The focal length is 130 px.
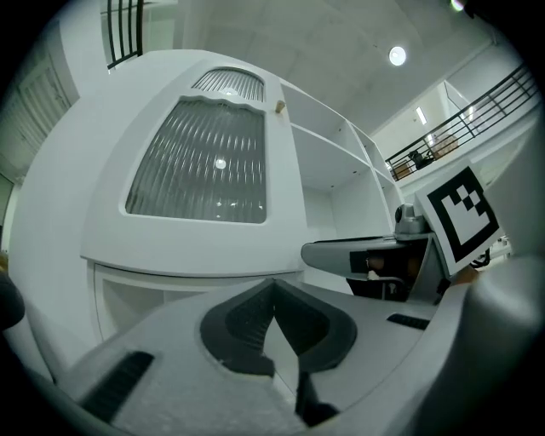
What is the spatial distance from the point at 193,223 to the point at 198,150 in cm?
11.2

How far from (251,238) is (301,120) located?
2.144 ft

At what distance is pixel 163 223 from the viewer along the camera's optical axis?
11.2 centimetres

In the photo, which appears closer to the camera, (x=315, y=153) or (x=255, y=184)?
(x=255, y=184)

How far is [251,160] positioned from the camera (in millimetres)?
185

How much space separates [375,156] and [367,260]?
85.3 centimetres

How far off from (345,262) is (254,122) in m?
0.269

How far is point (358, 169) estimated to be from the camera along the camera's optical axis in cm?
43.8

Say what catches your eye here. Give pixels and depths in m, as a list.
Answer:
- door (204, 162): 0.159 m

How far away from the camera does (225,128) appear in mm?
187

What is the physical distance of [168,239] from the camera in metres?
0.109

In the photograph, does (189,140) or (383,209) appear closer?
(189,140)

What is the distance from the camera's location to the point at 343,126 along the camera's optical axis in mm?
529

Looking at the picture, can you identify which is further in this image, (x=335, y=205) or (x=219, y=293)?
(x=335, y=205)

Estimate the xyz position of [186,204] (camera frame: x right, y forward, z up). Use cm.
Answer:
(-10.2, 13.5, 1.4)

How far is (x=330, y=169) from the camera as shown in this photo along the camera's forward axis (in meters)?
0.447

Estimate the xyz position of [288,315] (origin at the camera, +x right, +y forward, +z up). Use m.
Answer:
(0.012, 0.083, -0.076)

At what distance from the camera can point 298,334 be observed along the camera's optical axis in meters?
0.073
